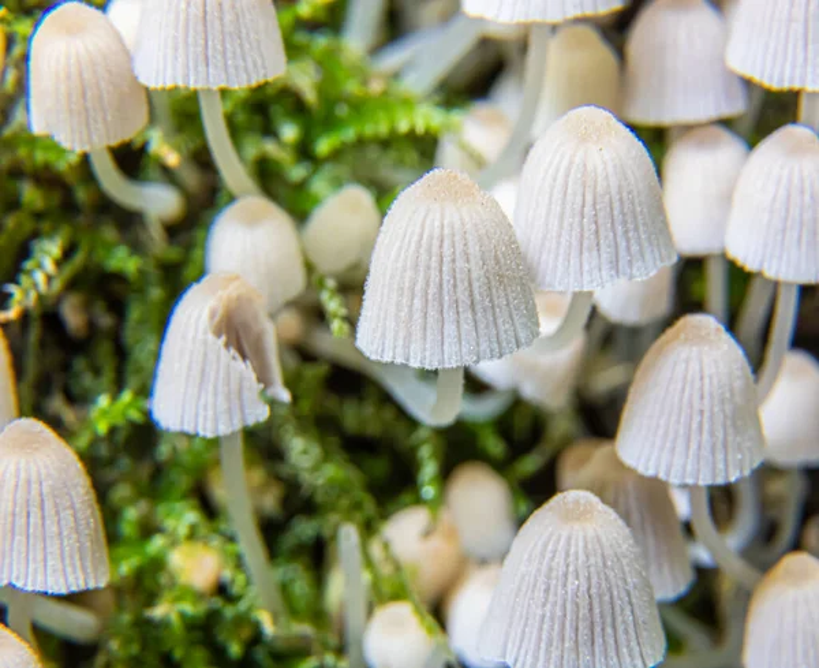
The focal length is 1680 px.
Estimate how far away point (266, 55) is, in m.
0.092
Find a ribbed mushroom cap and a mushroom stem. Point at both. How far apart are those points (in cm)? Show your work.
Ribbed mushroom cap: at (445, 280), depth ≈ 8.5 cm
Mushroom stem: at (249, 525), depth ≈ 10.1 cm
Difference across the image ≈ 1.8 cm
Depth difference = 10.1 - 8.5 = 1.6 cm
Total distance = √(difference across the image² + depth difference²) = √(1.8² + 1.6²) = 2.4 cm
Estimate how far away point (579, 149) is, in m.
0.087
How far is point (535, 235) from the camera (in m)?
0.088
